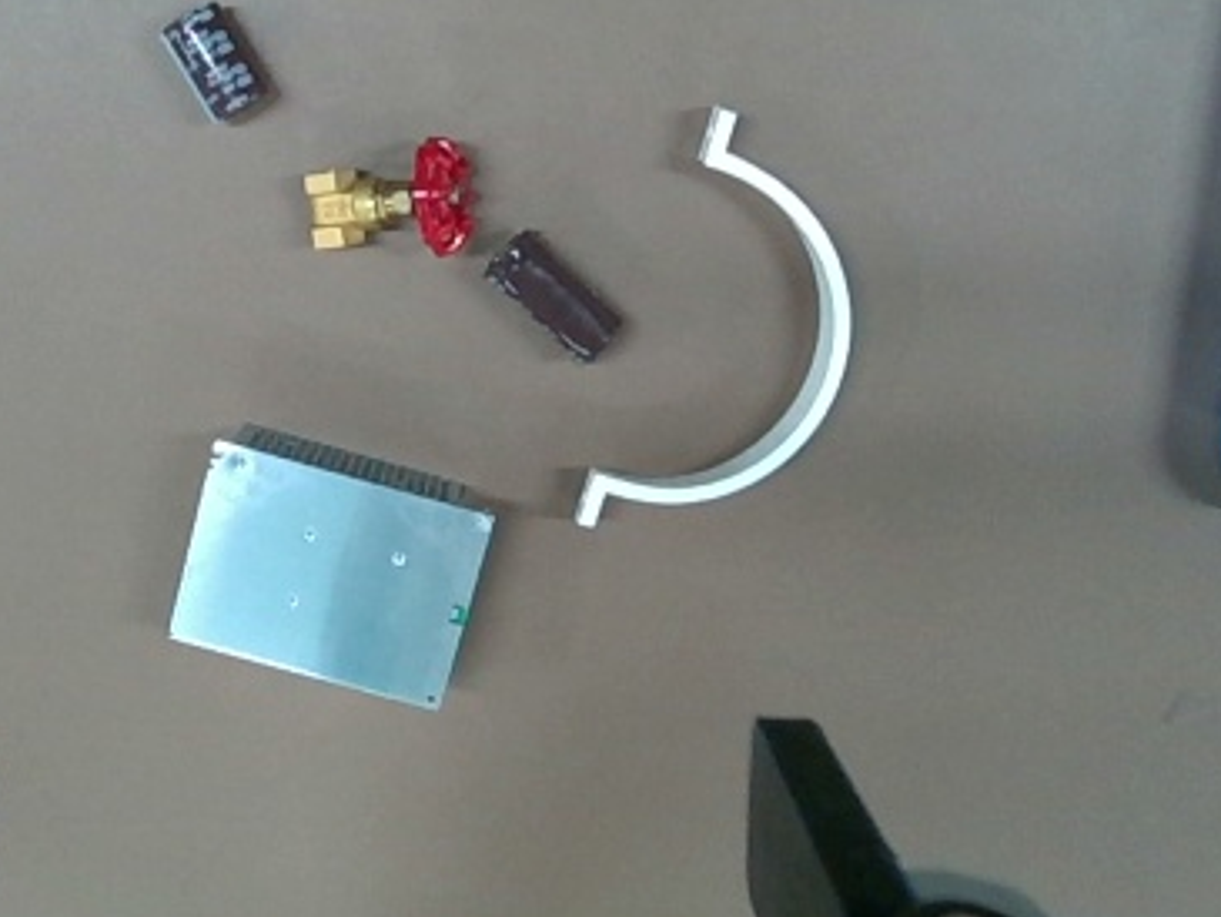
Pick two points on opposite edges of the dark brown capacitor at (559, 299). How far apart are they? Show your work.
True size ≈ 6.5 cm
Edge pixels: (505, 248), (609, 347)
Apparent size = √((609 - 505)² + (347 - 248)²) = 144 px
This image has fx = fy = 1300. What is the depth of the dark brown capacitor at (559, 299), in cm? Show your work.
Depth = focal length × true size / apparent size = 1300 × 6.5 / 144 = 58.7 cm
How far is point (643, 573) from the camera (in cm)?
62.2
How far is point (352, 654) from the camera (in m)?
0.59
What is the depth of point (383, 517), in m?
0.58
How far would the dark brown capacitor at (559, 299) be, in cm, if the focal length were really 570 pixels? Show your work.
Depth = focal length × true size / apparent size = 570 × 6.5 / 144 = 25.7 cm
